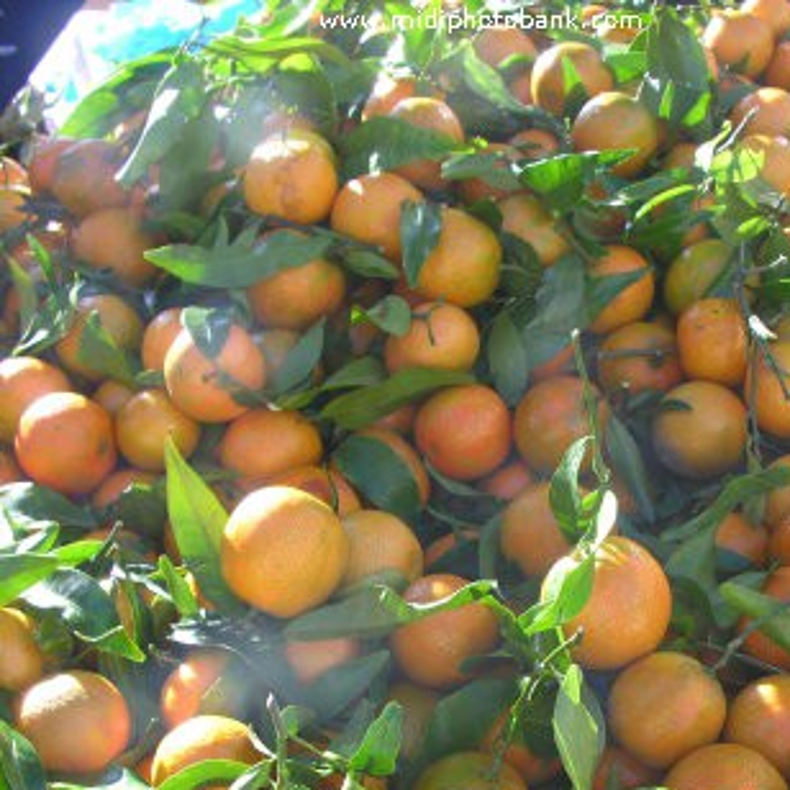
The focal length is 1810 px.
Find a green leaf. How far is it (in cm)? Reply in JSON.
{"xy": [198, 527], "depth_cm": 83.6}
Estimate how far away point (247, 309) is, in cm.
96.0
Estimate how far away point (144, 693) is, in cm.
84.1
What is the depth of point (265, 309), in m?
0.97
